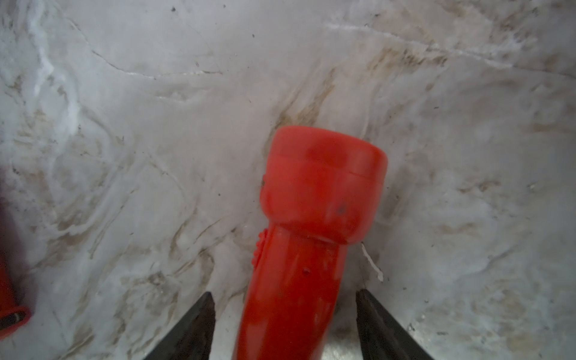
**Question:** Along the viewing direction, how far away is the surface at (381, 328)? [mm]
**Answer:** 72mm

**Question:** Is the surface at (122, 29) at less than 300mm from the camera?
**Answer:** Yep

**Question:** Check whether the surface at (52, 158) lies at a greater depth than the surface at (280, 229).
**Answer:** Yep

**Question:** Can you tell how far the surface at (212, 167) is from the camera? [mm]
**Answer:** 118mm

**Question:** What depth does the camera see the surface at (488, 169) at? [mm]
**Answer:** 91mm

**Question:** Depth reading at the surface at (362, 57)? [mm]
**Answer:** 104mm

